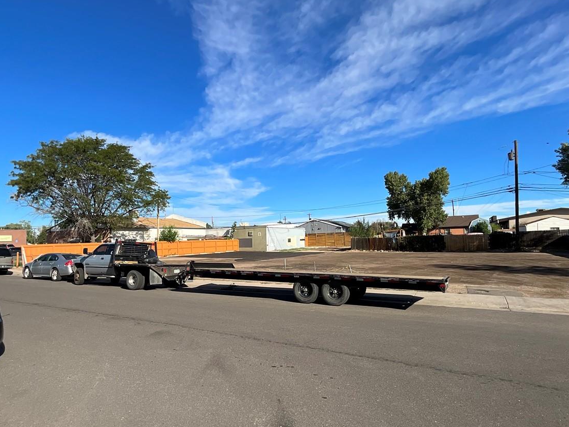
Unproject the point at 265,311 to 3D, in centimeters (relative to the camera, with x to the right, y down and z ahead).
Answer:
(-49, 248, 971)

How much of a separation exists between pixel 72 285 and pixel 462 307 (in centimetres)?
1519

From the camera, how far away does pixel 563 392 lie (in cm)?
439

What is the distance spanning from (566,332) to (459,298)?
431 centimetres

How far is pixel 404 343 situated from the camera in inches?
254

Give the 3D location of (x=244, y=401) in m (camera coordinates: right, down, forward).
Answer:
(-0.43, 2.04, 4.12)

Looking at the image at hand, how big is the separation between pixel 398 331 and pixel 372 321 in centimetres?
105

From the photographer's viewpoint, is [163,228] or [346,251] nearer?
[346,251]

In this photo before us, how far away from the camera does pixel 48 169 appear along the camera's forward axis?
1670 inches

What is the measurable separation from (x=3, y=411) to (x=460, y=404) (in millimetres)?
4807

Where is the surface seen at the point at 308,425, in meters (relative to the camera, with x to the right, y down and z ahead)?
(0.22, 1.99, 3.57)

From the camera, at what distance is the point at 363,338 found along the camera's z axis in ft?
22.4

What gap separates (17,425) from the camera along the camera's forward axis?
366 centimetres

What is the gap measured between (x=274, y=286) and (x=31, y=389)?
36.3 feet

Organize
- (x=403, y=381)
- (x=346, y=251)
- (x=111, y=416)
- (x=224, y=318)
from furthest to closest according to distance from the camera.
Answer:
(x=346, y=251) > (x=224, y=318) > (x=403, y=381) > (x=111, y=416)

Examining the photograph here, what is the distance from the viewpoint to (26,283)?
59.5ft

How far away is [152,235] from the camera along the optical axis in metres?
67.0

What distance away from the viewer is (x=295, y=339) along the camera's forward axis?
6730 mm

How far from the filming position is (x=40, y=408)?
4.03 metres

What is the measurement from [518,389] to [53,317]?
9270mm

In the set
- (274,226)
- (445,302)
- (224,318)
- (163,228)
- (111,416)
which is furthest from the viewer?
(163,228)

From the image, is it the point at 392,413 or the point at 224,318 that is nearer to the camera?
the point at 392,413

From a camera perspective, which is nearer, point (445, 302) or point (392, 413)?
point (392, 413)
